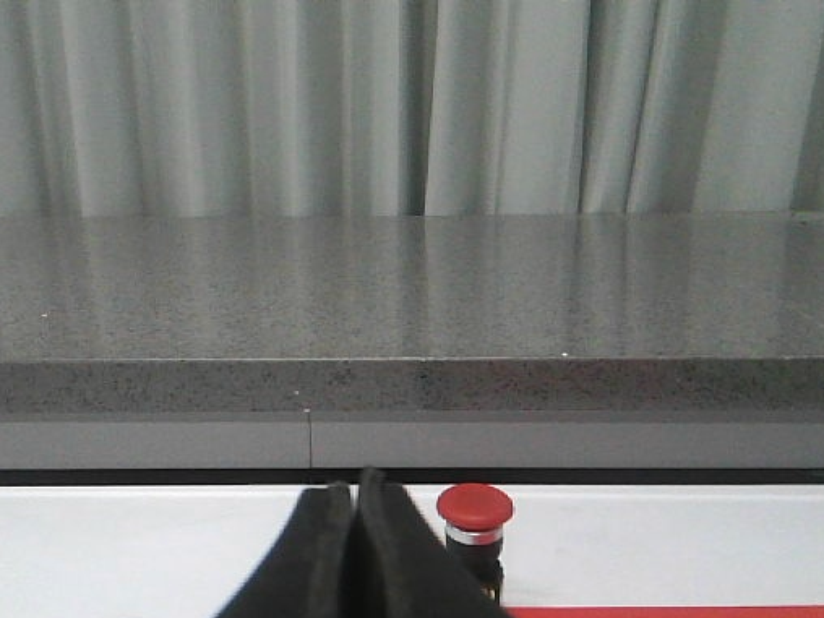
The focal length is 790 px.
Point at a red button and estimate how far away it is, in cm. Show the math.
Pixel: (471, 506)
Opposite edges: (437, 507), (513, 507)
Apparent size = 513 − 437 = 76 px
True size ≈ 3.7 cm
Depth = focal length × true size ÷ apparent size = 790 × 3.7 ÷ 76 = 38.5 cm
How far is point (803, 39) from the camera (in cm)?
106.9
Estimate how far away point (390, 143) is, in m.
1.118
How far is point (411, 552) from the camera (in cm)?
9.7
